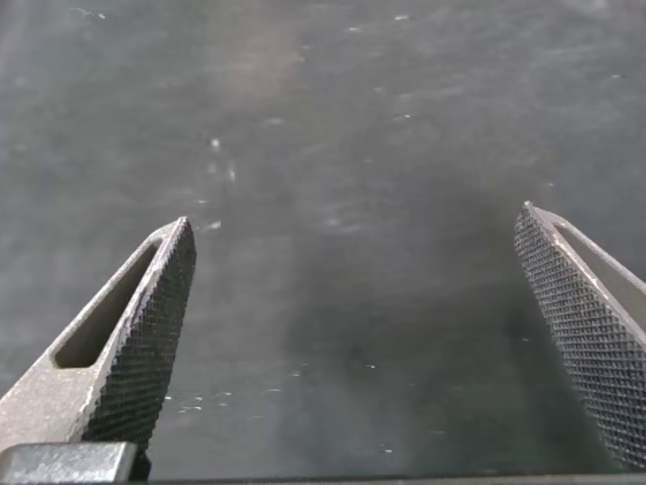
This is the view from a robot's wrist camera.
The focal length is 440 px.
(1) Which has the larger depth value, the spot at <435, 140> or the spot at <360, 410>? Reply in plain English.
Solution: Looks like the spot at <435, 140>.
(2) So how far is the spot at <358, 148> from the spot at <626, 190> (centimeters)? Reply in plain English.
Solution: Around 14.2 cm.
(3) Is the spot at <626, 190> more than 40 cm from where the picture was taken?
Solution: no
